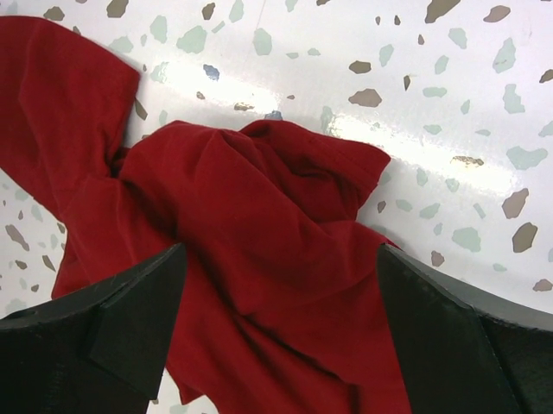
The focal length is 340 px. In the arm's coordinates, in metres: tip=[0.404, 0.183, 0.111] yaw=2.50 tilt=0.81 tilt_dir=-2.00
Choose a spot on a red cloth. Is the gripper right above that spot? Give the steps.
Red cloth: pixel (281, 331)
Going straight down, the gripper lands at: (288, 245)
Offset right in the picture ≈ -0.012 m
Offset up in the picture ≈ -0.060 m
Picture right, in the arm's axes = (cos(yaw), sin(yaw)) = (cos(2.50), sin(2.50)) = (-0.801, 0.598)
Picture up, in the arm's axes = (-sin(yaw), cos(yaw)) = (-0.598, -0.801)
Move = offset right × picture right + offset up × picture up = -0.012 × (-0.801, 0.598) + (-0.060) × (-0.598, -0.801) = (0.045, 0.041) m
Target = tip + move = (0.404, 0.183) + (0.045, 0.041) = (0.449, 0.224) m
Distance to move = √(0.045² + 0.041²) = 0.061 m
Lined up (within 0.02 m)? 0.061 ≥ 0.02, so no
